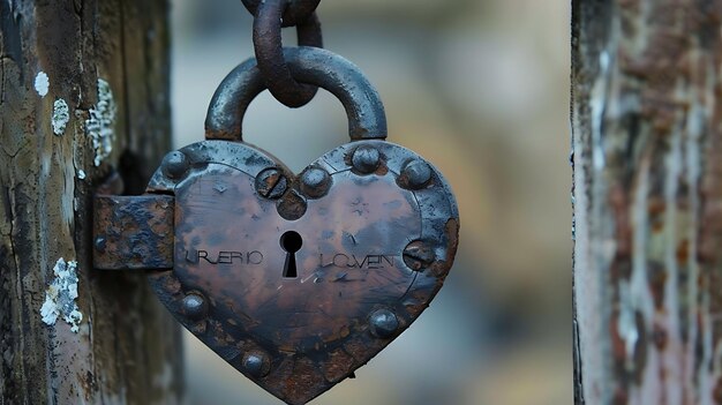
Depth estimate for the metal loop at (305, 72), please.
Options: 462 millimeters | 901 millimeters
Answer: 462 millimeters
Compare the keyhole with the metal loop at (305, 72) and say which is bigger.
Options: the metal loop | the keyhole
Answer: the metal loop
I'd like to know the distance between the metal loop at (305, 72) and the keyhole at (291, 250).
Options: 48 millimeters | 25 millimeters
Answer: 48 millimeters
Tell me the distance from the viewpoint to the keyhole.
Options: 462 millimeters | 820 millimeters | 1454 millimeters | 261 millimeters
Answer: 462 millimeters
